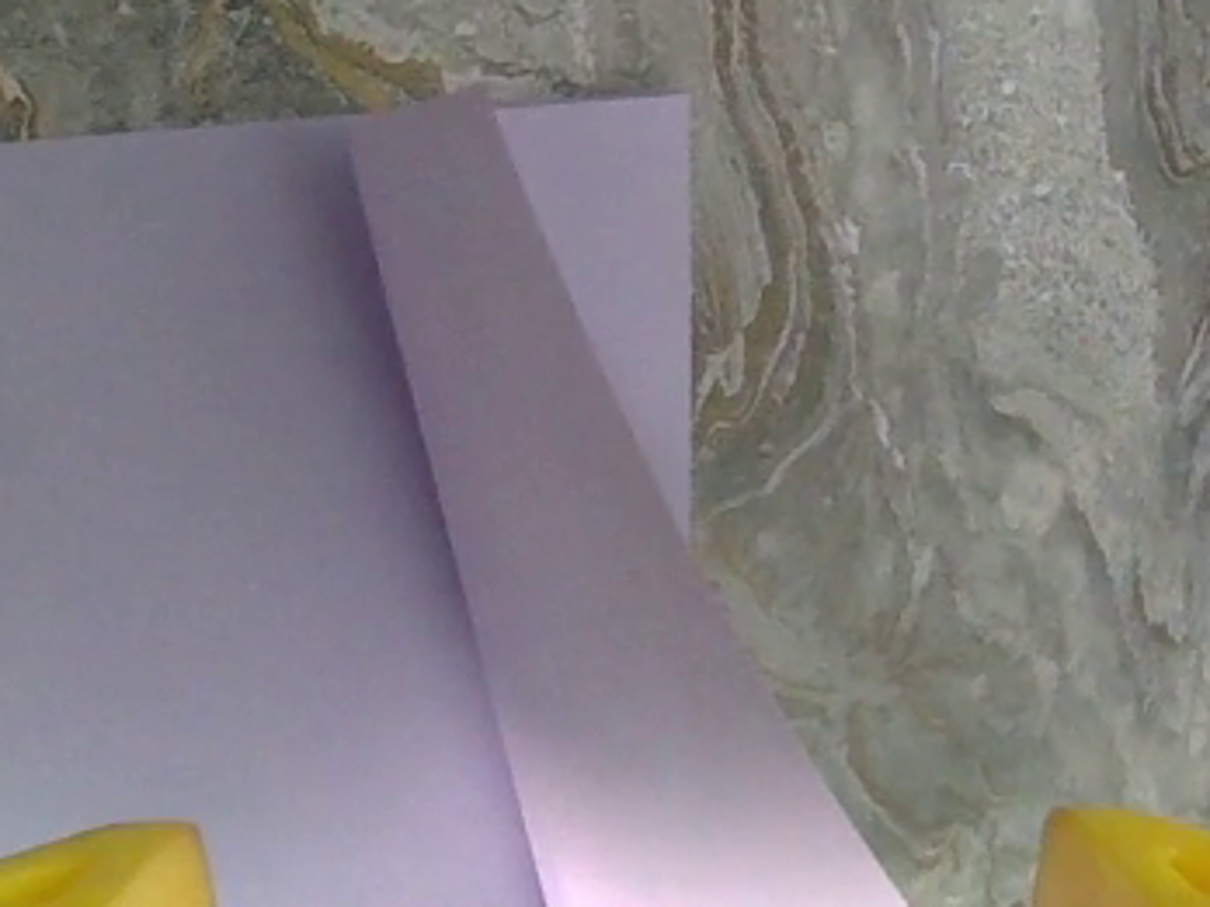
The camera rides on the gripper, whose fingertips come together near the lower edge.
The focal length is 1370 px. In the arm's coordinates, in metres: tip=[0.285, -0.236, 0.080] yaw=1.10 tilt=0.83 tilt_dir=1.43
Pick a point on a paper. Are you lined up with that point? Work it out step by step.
Paper: at (203, 599)
Spot straight below the gripper: (152, 629)
Offset right in the picture ≈ 0.006 m
Offset up in the picture ≈ 0.001 m
Picture right, in the arm's axes = (cos(yaw), sin(yaw)) = (cos(1.10), sin(1.10)) = (0.454, 0.891)
Picture up, in the arm's axes = (-sin(yaw), cos(yaw)) = (-0.891, 0.454)
Move = offset right * picture right + offset up * picture up = 0.006 * (0.454, 0.891) + 0.001 * (-0.891, 0.454) = (0.002, 0.006) m
New position = tip + move = (0.285, -0.236) + (0.002, 0.006) = (0.287, -0.230) m
Length of the move = sqrt(0.002^2 + 0.006^2) = 0.006 m
Lined up (within 0.02 m)? 0.006 < 0.02, so yes
